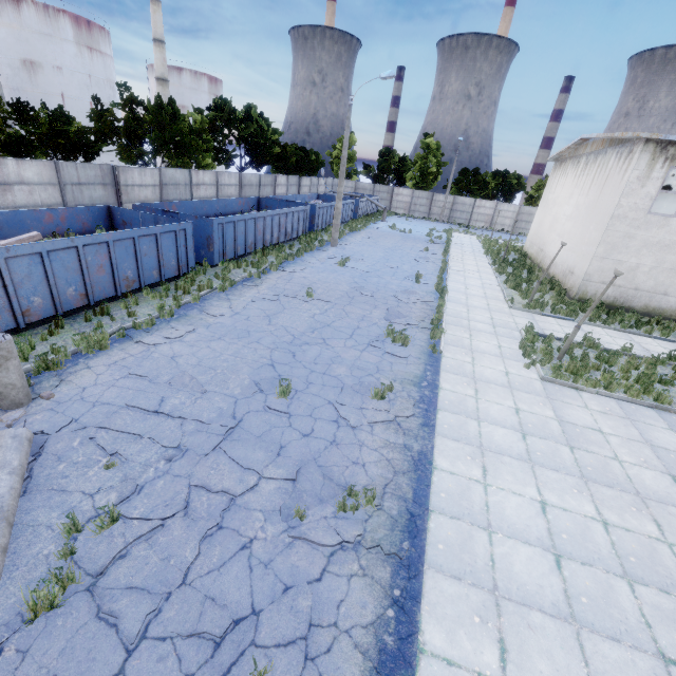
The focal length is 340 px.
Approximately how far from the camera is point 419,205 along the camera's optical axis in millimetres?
49469

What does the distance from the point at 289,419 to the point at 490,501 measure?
4.17m

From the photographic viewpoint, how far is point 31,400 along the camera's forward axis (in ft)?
22.5

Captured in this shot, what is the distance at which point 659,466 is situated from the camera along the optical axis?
7508 millimetres

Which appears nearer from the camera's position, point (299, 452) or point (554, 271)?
point (299, 452)

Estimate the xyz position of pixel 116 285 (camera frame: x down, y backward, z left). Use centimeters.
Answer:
(-175, -1131, 741)

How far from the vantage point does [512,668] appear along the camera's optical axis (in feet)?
13.1

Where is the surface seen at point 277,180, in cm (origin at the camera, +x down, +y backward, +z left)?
(-1577, -3375, 606)

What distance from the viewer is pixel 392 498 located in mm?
5895

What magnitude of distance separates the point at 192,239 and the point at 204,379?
8398 millimetres

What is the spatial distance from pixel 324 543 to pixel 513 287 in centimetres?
1885

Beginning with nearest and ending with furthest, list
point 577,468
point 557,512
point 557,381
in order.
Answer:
point 557,512
point 577,468
point 557,381

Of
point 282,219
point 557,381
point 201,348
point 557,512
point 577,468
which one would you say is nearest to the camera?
point 557,512

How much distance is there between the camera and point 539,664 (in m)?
4.05

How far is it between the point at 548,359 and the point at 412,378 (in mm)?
5394

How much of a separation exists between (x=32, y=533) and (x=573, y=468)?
9.45 metres

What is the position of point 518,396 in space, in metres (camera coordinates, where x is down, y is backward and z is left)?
(1.62, -9.36, -4.99)

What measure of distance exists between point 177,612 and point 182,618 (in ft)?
0.32

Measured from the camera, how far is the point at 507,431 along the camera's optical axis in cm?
793

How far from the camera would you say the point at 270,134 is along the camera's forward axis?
3444 cm

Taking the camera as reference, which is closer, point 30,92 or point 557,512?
point 557,512

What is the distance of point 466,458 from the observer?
6965mm

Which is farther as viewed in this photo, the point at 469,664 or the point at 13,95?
the point at 13,95
